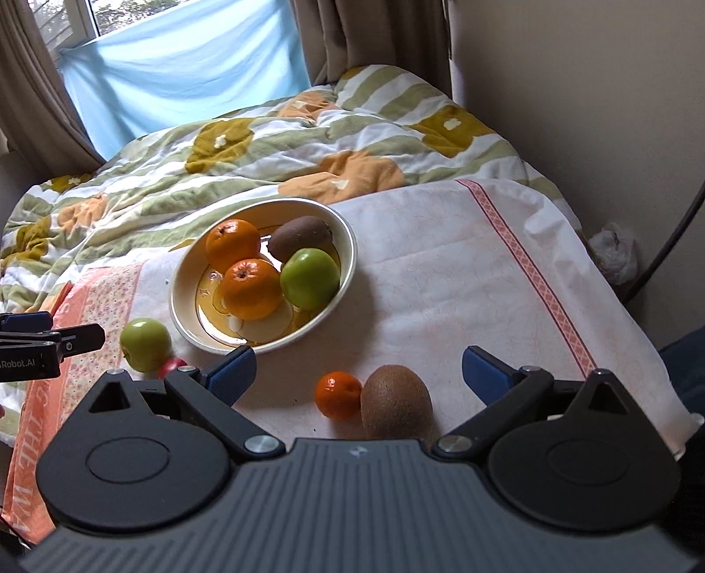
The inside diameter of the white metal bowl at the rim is 19 centimeters.
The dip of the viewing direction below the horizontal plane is 52 deg.
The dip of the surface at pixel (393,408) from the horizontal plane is 9 deg.
